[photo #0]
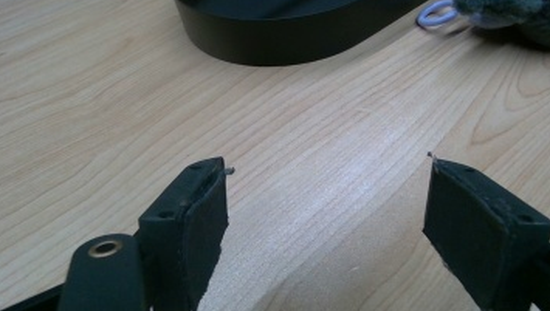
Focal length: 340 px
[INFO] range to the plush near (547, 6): 0.163 metres.
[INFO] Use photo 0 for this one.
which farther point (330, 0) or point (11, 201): Point (330, 0).
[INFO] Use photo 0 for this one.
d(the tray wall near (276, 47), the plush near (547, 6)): 0.142 metres.
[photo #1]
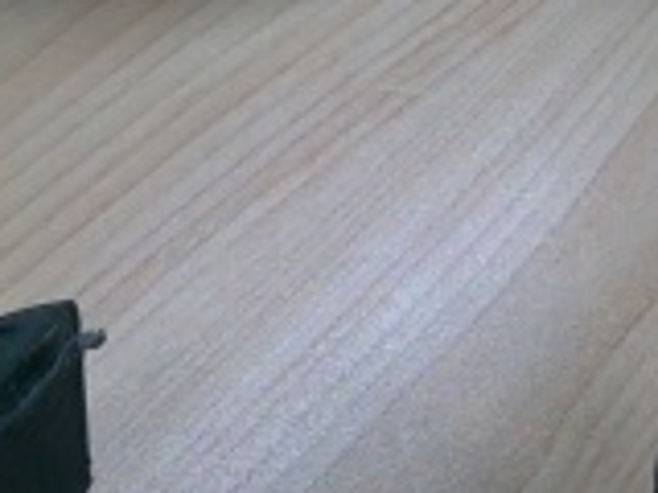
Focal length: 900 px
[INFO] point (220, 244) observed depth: 0.154 metres.
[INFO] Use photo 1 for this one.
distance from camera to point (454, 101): 0.174 metres.
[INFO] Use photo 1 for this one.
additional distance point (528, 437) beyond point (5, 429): 0.054 metres.
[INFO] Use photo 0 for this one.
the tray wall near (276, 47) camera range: 0.198 metres.
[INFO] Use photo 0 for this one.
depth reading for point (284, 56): 0.202 metres.
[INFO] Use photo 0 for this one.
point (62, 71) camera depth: 0.232 metres.
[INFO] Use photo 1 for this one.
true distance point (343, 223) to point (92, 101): 0.061 metres.
